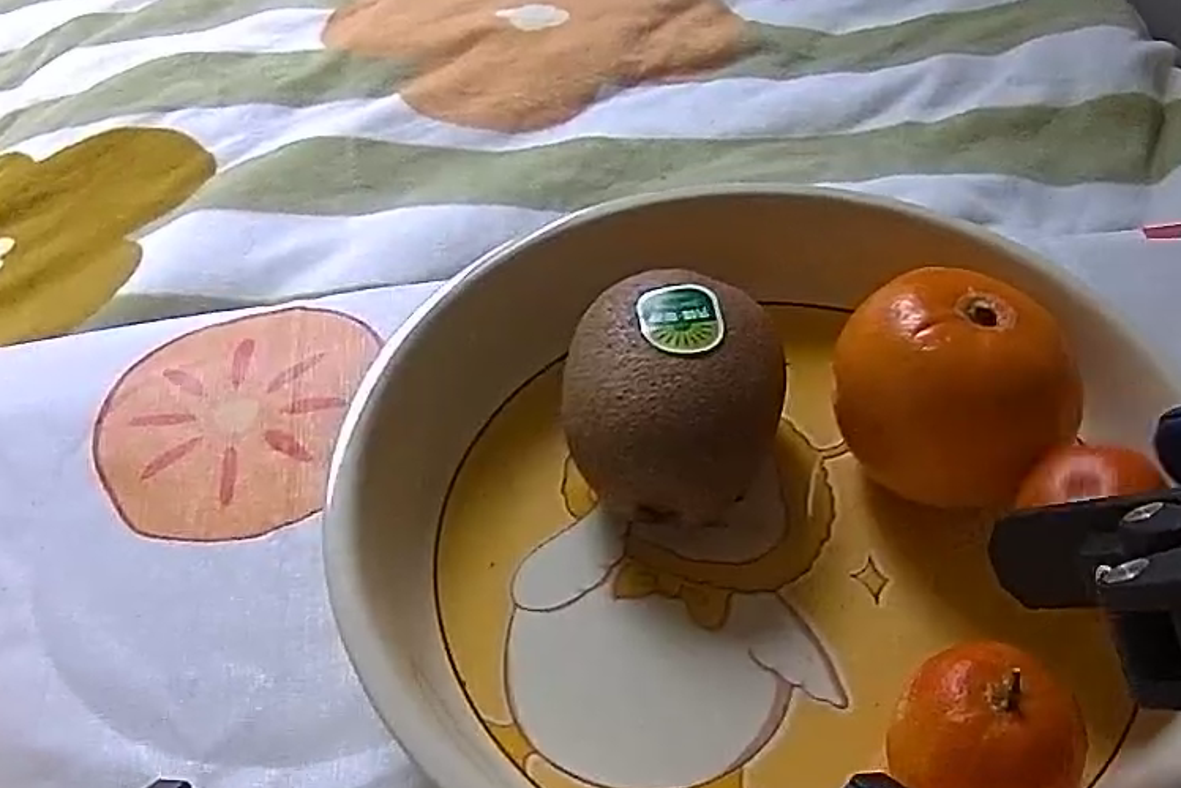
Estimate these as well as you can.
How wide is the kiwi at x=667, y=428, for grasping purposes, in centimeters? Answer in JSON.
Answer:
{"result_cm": 4.7}
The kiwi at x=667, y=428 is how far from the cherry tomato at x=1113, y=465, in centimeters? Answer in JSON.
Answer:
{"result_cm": 9.3}
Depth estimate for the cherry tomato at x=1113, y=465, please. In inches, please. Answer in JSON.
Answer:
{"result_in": 8.6}
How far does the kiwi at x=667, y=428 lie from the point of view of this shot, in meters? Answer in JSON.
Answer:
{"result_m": 0.239}
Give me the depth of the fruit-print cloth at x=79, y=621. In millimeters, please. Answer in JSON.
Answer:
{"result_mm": 260}
